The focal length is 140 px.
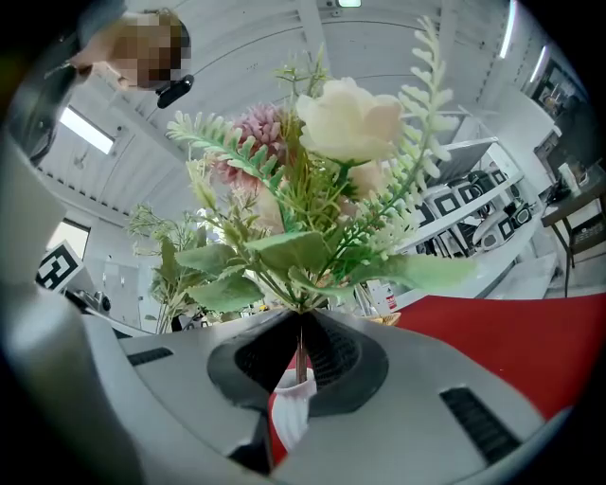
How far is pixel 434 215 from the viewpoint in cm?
70.4

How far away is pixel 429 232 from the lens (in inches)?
22.54

